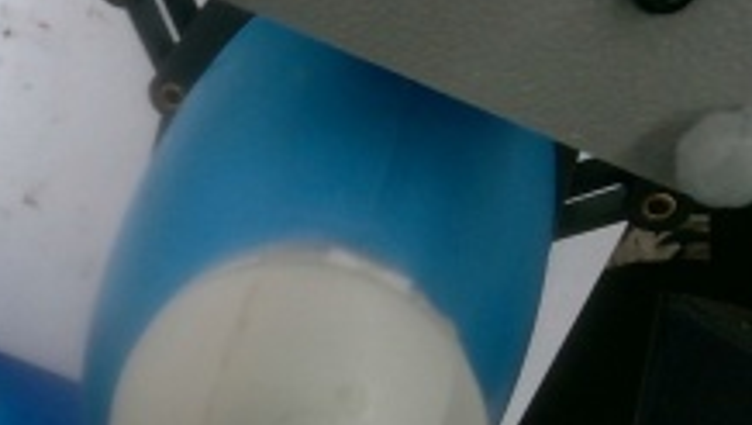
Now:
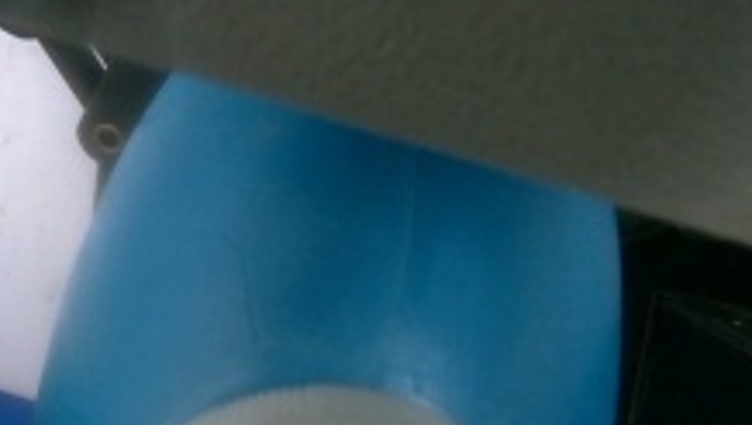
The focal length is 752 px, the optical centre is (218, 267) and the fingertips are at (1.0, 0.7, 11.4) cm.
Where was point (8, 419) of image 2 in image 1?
[38, 392]
